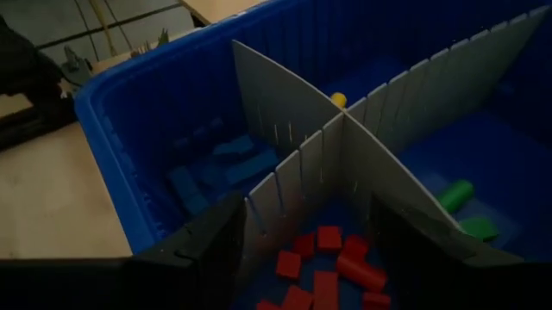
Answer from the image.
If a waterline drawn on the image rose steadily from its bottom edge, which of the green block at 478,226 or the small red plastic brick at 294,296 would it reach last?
the green block

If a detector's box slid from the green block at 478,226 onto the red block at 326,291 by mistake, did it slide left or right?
left

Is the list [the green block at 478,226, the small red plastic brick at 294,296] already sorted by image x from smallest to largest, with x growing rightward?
no

